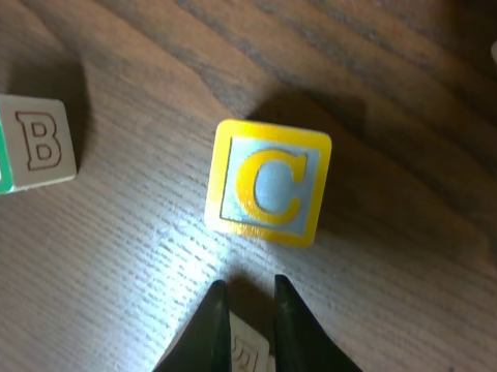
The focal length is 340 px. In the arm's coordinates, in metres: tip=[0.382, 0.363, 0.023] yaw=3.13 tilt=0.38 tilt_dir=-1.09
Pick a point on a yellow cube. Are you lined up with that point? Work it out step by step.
Yellow cube: pixel (270, 158)
Going straight down, the gripper lands at: (255, 272)
Error right in the picture ≈ 0.009 m
Error up in the picture ≈ 0.042 m
Picture right, in the arm's axes = (cos(yaw), sin(yaw)) = (cos(3.13), sin(3.13)) = (-1.000, 0.012)
Picture up, in the arm's axes = (-sin(yaw), cos(yaw)) = (-0.012, -1.000)
Move = error right * picture right + error up * picture up = 0.009 * (-1.000, 0.012) + 0.042 * (-0.012, -1.000) = (-0.010, -0.042) m
New position = tip + move = (0.382, 0.363) + (-0.010, -0.042) = (0.372, 0.321) m
Length of the move = sqrt((-0.010)^2 + (-0.042)^2) = 0.043 m
Lined up (within 0.02 m)? 0.043 >= 0.02, so no
